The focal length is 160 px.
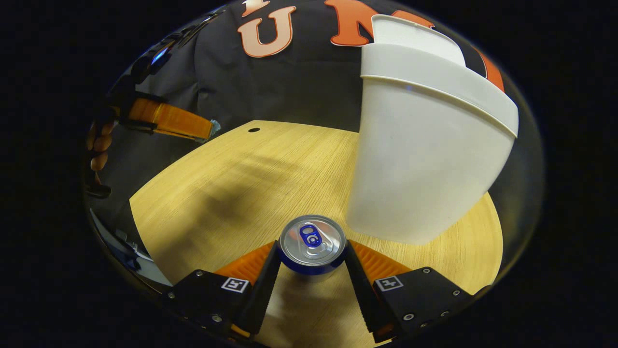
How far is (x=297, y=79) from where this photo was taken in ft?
1.524

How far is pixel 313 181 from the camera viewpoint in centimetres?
33.4

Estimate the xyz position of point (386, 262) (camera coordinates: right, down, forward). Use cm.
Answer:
(5.9, 7.3, 9.1)

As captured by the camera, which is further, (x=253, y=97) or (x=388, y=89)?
(x=253, y=97)

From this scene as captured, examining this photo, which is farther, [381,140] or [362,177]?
[362,177]

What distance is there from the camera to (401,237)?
0.192 m

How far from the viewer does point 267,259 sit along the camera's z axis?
0.106m

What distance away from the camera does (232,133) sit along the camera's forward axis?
2.001ft

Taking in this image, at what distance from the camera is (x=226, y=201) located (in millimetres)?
287

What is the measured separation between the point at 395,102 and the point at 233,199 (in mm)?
326

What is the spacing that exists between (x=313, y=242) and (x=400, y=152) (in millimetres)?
117

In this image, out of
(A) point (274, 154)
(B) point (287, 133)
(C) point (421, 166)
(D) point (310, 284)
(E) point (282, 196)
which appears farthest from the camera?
(B) point (287, 133)

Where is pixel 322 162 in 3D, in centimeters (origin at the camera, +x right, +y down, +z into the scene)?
(3.2, -4.6, 39.2)

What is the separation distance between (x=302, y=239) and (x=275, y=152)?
365mm

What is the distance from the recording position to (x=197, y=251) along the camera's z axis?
187 millimetres

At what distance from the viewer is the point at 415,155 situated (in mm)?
114

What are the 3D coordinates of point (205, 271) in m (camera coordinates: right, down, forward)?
(-0.070, 0.071, 0.066)

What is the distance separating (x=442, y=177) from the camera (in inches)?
4.27

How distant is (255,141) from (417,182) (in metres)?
0.514

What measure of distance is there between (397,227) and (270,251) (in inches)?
6.67

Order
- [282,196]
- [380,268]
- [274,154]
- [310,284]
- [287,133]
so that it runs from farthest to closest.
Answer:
[287,133] → [274,154] → [282,196] → [310,284] → [380,268]

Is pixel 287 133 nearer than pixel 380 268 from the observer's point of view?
No

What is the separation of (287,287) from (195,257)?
17.2cm
